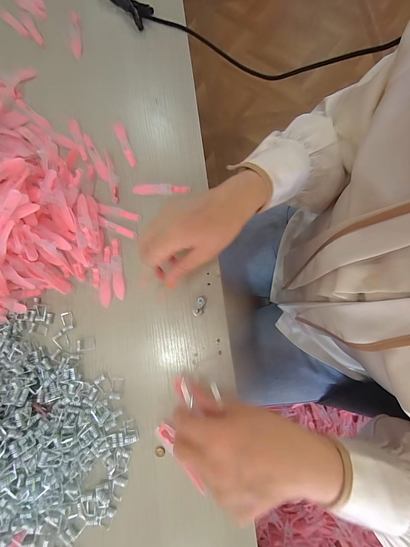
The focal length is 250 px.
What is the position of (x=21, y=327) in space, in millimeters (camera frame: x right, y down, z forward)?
(-236, 69, 320)

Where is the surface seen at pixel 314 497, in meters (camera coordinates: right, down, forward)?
(0.090, 0.184, 0.204)

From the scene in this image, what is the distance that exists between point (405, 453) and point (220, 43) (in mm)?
1561

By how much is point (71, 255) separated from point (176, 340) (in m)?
0.170

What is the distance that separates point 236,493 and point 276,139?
37.2cm

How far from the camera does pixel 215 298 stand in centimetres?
30.8

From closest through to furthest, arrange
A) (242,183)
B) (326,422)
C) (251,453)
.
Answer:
(251,453) < (242,183) < (326,422)

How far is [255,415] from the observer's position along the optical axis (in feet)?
0.742

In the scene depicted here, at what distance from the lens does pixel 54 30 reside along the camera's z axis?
1.346ft

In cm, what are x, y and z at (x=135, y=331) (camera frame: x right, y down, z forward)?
(-8.7, 7.2, 31.0)

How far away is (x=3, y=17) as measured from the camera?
1.372 ft

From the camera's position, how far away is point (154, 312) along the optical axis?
0.311 meters

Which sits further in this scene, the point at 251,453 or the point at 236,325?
the point at 236,325

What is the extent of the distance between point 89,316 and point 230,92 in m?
1.285

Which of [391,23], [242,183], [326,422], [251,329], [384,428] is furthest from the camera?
[391,23]

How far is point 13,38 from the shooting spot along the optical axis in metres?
0.409

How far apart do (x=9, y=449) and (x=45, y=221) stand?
10.31 inches

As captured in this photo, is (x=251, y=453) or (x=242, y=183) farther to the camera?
(x=242, y=183)

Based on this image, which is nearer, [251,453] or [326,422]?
[251,453]

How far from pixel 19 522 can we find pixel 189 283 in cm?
30.9

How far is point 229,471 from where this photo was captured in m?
0.194

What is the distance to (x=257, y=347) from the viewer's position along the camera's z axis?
47.6 cm

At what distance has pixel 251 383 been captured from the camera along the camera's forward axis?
472mm
